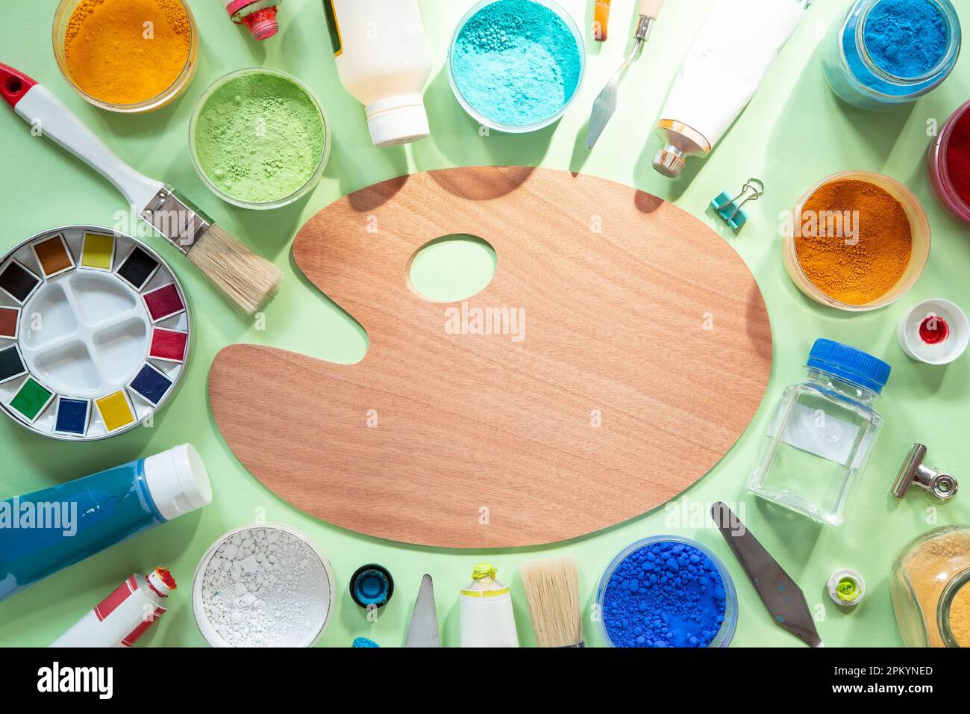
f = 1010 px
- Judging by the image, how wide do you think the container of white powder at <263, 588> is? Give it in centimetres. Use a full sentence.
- To grasp the container of white powder at <263, 588>, the gripper must open about 7.4 cm.
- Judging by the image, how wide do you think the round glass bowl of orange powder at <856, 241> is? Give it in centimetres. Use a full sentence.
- To grasp the round glass bowl of orange powder at <856, 241>, the gripper must open about 7.9 cm.
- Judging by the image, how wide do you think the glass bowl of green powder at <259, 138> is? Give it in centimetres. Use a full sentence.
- To grasp the glass bowl of green powder at <259, 138>, the gripper must open about 7.5 cm.
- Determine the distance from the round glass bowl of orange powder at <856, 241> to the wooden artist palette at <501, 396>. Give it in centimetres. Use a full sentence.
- The wooden artist palette at <501, 396> lies at a distance from the round glass bowl of orange powder at <856, 241> of about 20.6 cm.
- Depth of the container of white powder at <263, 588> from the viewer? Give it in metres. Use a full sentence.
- The z-distance from the camera to the container of white powder at <263, 588> is 0.529 m.
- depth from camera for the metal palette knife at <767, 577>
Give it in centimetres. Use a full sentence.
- Relative to the camera, the metal palette knife at <767, 577> sits at a depth of 54.0 cm.
